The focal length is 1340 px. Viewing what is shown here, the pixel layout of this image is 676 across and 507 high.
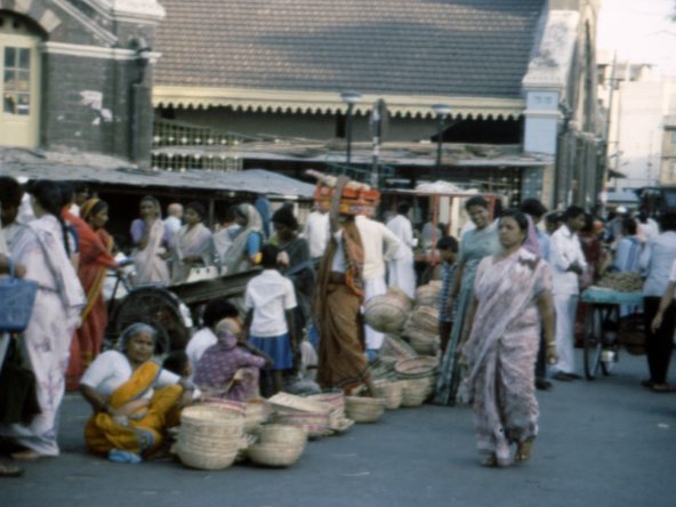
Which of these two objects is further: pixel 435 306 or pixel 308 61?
pixel 308 61

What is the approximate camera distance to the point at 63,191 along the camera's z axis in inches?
370

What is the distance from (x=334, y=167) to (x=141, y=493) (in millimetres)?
21618

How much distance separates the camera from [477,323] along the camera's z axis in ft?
30.7

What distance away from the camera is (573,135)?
35762 millimetres

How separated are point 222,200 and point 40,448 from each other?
17.4 meters

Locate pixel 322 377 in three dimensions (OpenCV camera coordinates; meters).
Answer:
(-0.13, 1.06, 11.52)

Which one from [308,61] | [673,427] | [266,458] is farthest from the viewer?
[308,61]

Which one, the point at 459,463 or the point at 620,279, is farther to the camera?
the point at 620,279

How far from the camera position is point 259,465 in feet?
28.7

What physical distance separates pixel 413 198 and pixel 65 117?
784 cm

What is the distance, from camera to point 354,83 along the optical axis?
3164 cm

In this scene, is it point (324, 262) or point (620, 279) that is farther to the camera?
point (620, 279)

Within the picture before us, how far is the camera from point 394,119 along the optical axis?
103 ft

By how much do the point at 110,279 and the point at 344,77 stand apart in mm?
18339

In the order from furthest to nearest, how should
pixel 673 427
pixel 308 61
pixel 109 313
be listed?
pixel 308 61, pixel 109 313, pixel 673 427

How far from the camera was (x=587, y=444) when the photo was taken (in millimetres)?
10163

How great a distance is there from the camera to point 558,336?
14625 millimetres

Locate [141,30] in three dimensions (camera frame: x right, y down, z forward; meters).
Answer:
(-3.52, -3.99, 24.07)

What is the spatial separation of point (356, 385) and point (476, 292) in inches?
86.6

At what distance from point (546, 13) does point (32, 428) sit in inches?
1048

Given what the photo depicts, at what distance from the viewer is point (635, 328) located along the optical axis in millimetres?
14710

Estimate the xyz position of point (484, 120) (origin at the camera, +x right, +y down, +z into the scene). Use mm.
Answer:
(3515, -3188, 32055)
